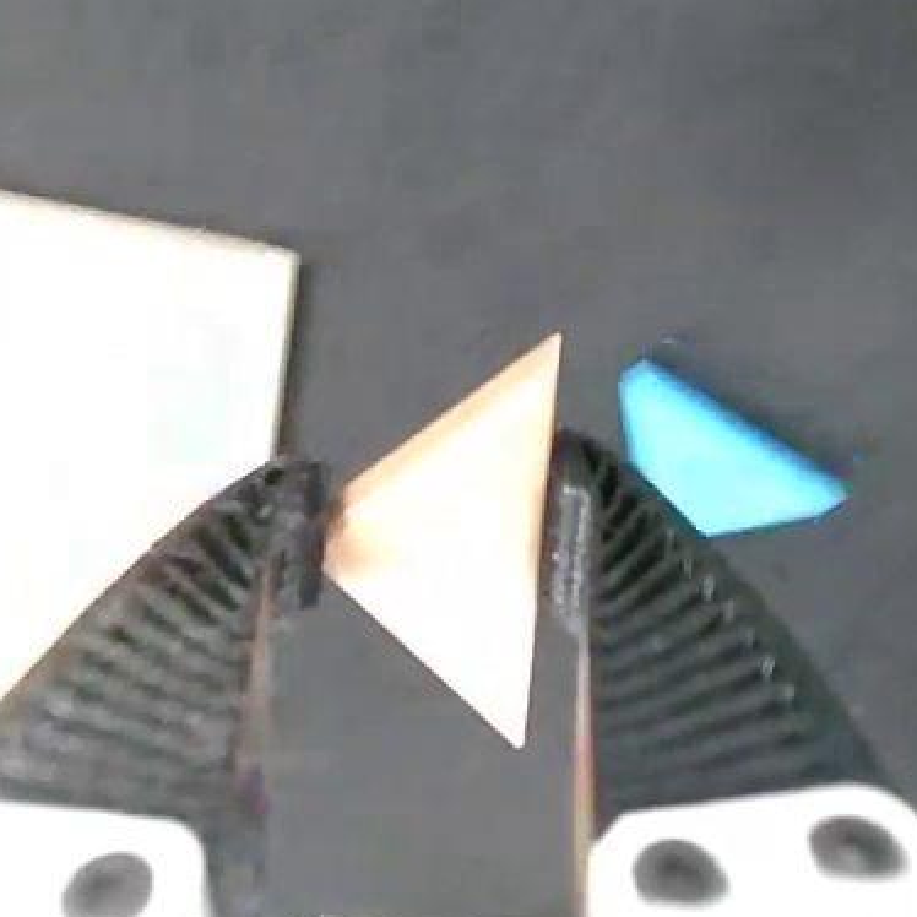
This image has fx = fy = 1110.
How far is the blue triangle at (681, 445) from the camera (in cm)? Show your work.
Real size: about 4.0 cm
Edge pixels: (618, 402), (794, 522)
Size in the image = sqrt((794 - 618)^2 + (522 - 402)^2) = 213 px
Distance from the camera = focal length * real size / size in the image = 1110 * 4.0 / 213 = 20.8 cm
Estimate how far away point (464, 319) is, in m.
0.20
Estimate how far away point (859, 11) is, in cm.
17.9
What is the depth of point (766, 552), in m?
0.22
